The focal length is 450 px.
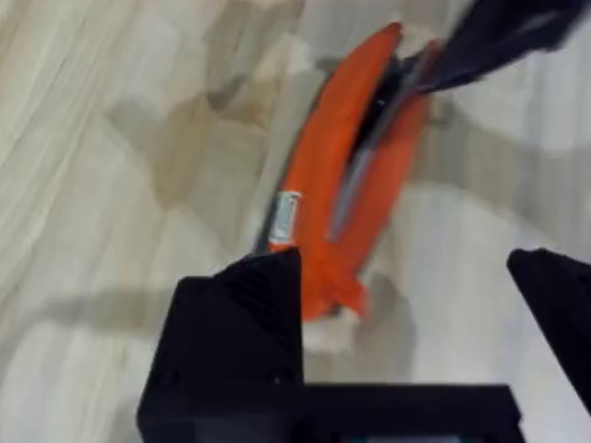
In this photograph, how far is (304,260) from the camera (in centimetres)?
27.1

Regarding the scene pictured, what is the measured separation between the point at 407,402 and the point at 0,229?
32.0 cm

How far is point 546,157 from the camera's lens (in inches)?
16.64

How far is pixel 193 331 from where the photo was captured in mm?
140

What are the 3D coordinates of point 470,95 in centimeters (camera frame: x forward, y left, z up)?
(42.5, -16.5, 11.9)

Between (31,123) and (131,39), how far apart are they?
0.340 ft

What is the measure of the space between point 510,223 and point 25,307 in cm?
38.8

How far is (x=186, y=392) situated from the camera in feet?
0.388

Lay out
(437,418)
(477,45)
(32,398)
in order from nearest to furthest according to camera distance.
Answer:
(437,418), (477,45), (32,398)

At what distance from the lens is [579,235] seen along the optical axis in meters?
0.408

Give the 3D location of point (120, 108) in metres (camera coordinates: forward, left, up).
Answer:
(0.358, 0.137, 0.088)

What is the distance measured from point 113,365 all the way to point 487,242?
311 mm

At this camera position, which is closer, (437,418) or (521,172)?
(437,418)

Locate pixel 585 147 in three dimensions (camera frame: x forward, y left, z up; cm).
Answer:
(43.4, -28.1, 7.2)

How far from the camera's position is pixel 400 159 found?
1.106 feet

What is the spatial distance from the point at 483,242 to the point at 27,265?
35.5 cm

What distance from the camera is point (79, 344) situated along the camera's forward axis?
31.2cm

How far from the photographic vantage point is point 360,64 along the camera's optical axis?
310mm

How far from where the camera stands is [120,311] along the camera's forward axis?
322mm

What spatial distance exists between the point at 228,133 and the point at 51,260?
0.526 feet

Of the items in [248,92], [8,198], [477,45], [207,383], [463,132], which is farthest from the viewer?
[463,132]

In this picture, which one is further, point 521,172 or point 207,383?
point 521,172

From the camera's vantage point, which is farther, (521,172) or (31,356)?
(521,172)
